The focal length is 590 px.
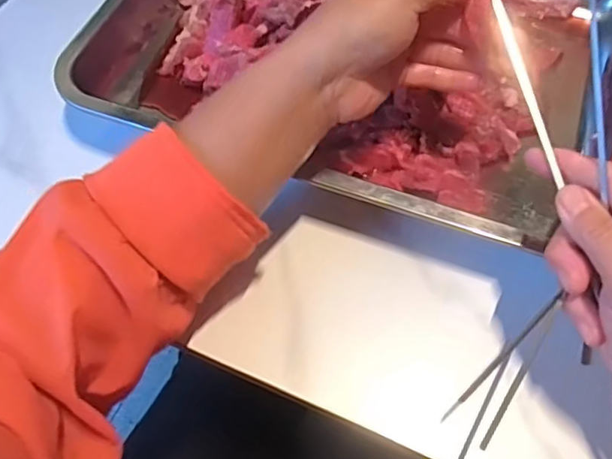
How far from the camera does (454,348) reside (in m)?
0.356

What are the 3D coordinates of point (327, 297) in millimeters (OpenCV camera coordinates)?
(14, 42, 370)

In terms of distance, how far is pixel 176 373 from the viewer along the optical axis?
0.620m

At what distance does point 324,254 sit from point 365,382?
0.084 meters

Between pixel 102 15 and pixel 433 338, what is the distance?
1.074 ft

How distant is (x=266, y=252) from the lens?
0.385 meters

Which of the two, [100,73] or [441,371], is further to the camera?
[100,73]

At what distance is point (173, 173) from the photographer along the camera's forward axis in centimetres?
29.5

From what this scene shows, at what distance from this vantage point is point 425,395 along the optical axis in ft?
1.128

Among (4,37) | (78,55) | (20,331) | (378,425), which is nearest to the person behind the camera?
(20,331)

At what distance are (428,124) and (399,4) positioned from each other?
136 millimetres

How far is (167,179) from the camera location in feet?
0.967

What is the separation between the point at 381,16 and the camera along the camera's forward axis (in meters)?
0.286

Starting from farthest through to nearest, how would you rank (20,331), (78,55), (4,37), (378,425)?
(4,37) → (78,55) → (378,425) → (20,331)

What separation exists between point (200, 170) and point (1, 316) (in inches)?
4.41

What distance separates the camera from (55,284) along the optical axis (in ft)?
0.920

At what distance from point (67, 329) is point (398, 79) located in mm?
223

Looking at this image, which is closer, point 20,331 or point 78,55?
point 20,331

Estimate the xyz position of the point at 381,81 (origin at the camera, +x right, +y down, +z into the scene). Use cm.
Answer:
(4.5, -8.7, 33.8)

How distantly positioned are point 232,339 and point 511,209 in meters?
0.203

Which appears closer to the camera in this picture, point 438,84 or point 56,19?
point 438,84

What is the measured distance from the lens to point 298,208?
39.4cm

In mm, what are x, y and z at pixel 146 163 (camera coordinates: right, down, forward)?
(-79, -33, 297)
